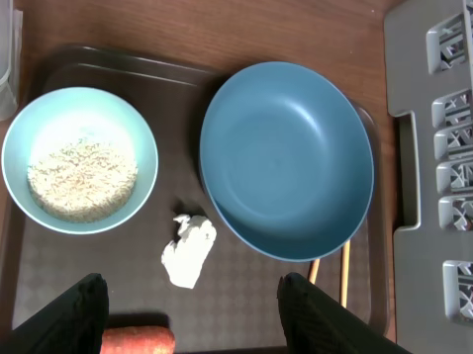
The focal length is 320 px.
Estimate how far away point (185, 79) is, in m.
0.34
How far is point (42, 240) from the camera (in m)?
0.28
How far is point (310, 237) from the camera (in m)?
0.33
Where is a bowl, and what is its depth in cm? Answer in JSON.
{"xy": [75, 113], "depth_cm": 28.5}
